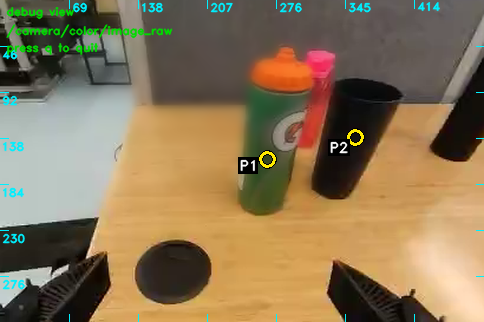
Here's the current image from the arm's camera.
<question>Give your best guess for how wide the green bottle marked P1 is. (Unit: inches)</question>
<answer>2.6 inches.</answer>
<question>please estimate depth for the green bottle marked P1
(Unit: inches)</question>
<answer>14.2 inches.</answer>
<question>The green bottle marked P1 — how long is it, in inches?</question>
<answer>8.5 inches.</answer>
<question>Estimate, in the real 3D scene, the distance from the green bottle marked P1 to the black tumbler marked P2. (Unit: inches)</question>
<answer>5.1 inches.</answer>
